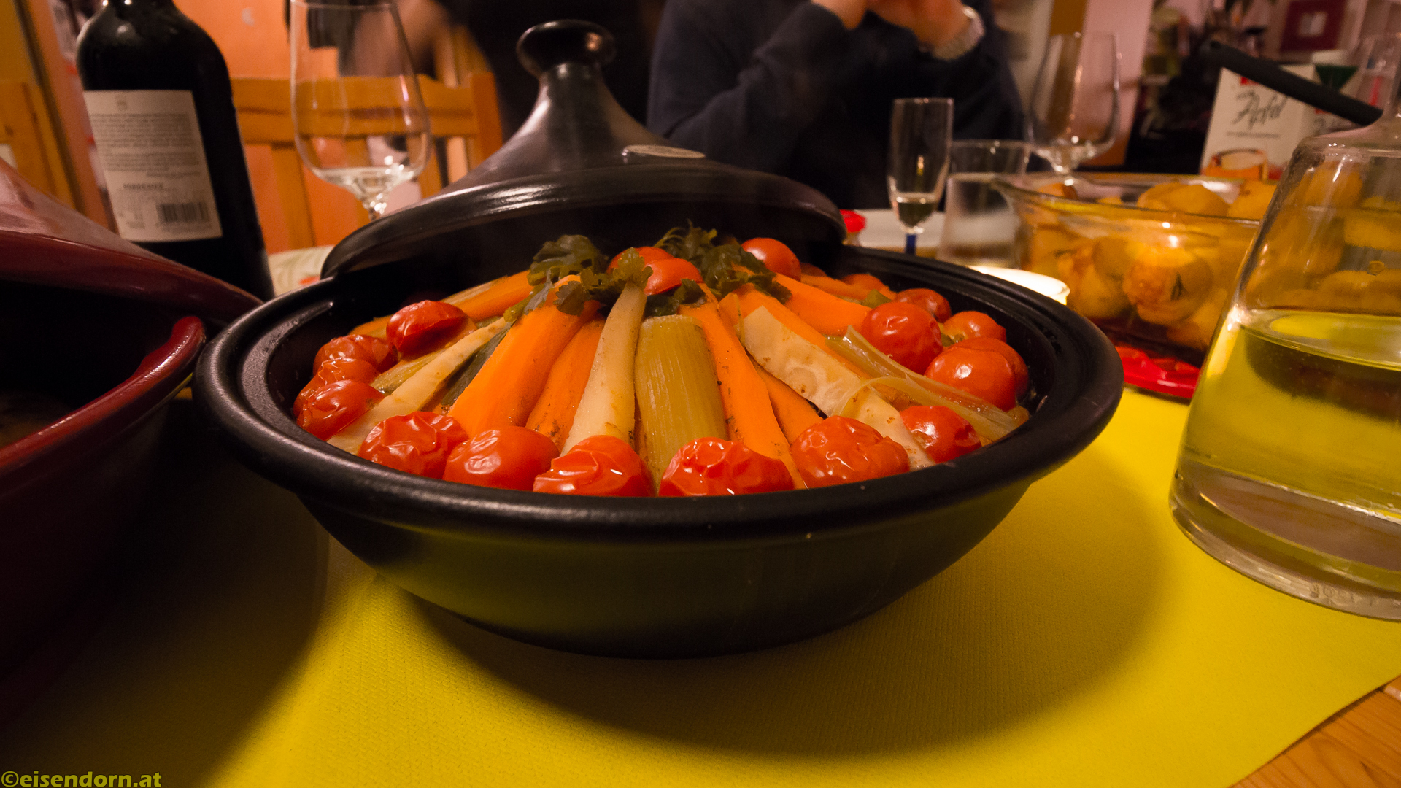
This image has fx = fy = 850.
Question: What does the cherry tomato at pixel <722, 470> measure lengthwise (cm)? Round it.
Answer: Approximately 4 centimeters

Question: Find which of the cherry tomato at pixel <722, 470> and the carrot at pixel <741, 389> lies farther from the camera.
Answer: The carrot

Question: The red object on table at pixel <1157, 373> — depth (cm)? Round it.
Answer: Approximately 46 centimeters

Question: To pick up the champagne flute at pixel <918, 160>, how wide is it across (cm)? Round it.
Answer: Approximately 5 centimeters

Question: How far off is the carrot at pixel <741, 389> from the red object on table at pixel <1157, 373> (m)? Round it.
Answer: Approximately 0.27 meters

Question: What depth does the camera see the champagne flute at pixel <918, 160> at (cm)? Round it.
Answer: Approximately 72 centimeters

